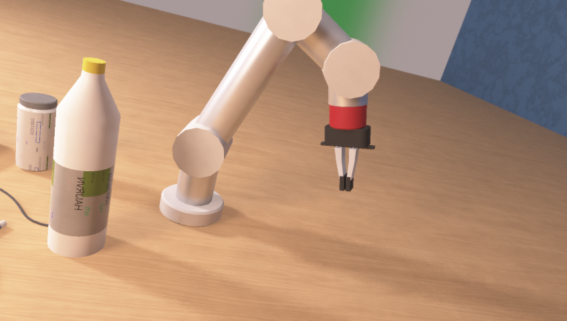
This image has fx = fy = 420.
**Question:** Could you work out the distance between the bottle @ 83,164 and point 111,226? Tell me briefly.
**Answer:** Around 8 inches, point to point.

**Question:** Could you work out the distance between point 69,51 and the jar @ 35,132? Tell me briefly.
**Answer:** Around 50 inches, point to point.

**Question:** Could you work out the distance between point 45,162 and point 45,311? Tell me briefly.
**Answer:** Around 16 inches, point to point.

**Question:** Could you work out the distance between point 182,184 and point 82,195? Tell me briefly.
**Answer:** Around 9 inches, point to point.

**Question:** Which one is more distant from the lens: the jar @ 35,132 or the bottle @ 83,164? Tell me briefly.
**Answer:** The jar is the more distant one.

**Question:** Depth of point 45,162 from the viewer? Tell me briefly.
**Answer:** Roughly 35 inches from the viewpoint.

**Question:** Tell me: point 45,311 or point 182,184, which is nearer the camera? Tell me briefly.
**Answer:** Closer: point 45,311

